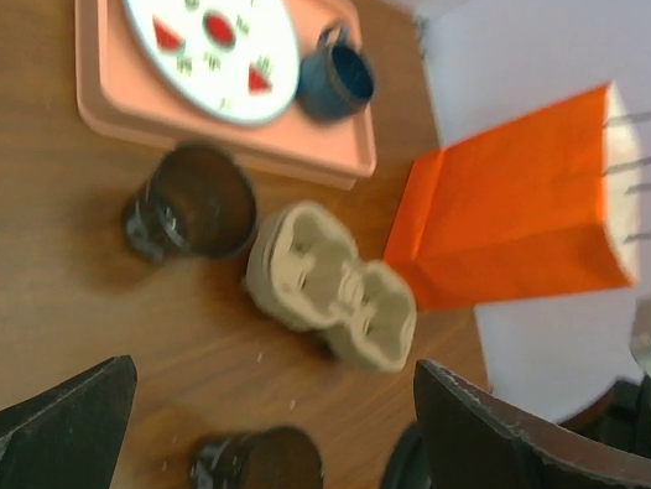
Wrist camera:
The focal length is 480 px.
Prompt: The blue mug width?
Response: approximately 3.5 inches

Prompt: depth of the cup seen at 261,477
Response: approximately 16.4 inches

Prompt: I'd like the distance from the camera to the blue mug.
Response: approximately 20.0 inches

